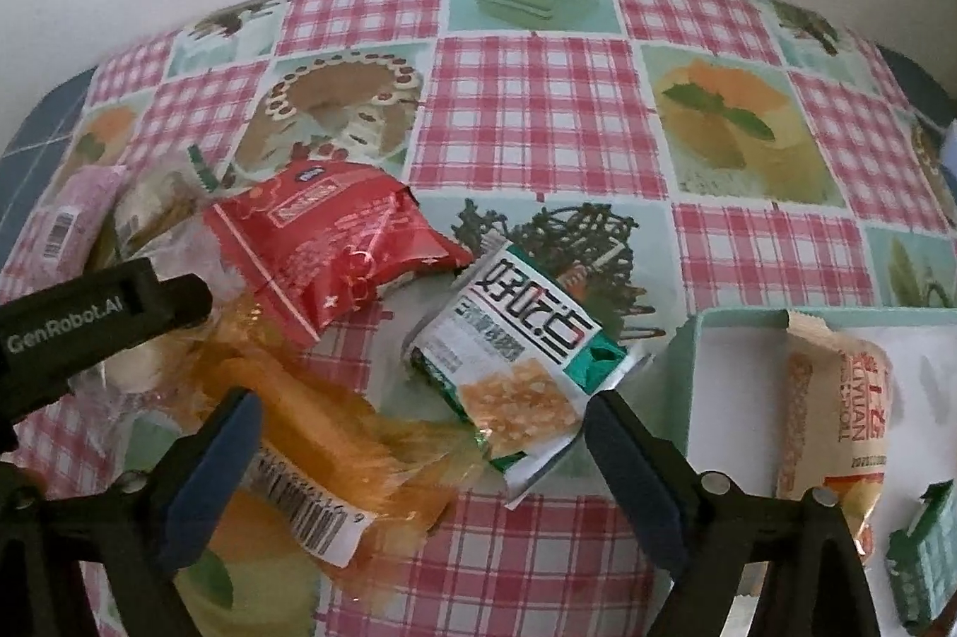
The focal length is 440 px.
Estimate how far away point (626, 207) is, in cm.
17.2
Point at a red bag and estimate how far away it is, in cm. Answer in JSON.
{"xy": [319, 238], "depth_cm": 13.7}
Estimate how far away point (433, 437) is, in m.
0.121
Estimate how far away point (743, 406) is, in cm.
12.0
